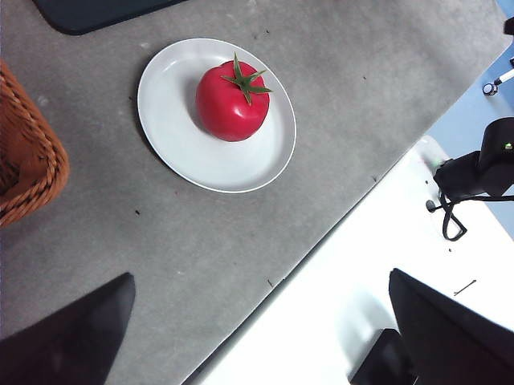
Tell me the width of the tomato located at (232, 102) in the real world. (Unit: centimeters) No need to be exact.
8 centimeters
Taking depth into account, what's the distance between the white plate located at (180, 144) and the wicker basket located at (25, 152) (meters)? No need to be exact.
0.14 meters
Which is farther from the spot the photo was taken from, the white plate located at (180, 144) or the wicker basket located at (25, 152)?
The white plate
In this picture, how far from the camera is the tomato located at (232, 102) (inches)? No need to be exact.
14 inches
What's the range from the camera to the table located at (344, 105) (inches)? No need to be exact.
21 inches
